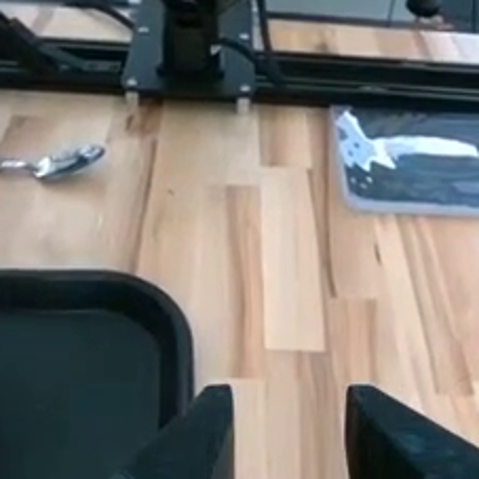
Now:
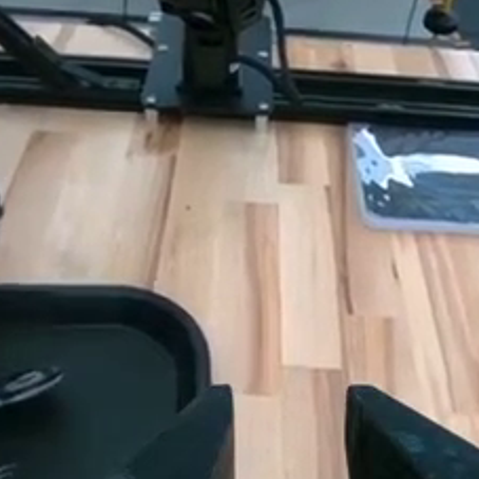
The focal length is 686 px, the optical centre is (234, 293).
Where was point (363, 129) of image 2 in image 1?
[346, 112]
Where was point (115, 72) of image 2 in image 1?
[94, 55]
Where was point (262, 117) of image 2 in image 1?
[244, 99]
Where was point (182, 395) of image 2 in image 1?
[165, 379]
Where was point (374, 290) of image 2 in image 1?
[357, 272]
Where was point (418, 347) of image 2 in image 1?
[401, 329]
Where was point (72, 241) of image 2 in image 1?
[53, 225]
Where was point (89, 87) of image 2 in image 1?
[68, 70]
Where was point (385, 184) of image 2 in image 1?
[367, 167]
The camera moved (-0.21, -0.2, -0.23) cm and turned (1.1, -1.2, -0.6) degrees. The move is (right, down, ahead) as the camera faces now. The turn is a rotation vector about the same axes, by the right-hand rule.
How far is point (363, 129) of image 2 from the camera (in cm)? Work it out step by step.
Match in image 1: (346, 112)
Lens distortion: small
Without the rotation = (346, 112) rotated by (-1.1, 1.2, 0.6) degrees = (362, 127)
Shift in y = 127 - 129 = -2 px, too small to triangulate
Depth by eye: about 66.5 cm
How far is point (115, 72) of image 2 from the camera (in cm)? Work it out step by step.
Match in image 1: (94, 55)
Lens distortion: small
Without the rotation = (94, 55) rotated by (-1.1, 1.2, 0.6) degrees = (112, 69)
Shift in x = 112 - 115 = -3 px, too small to triangulate
Depth by eye: about 70.3 cm
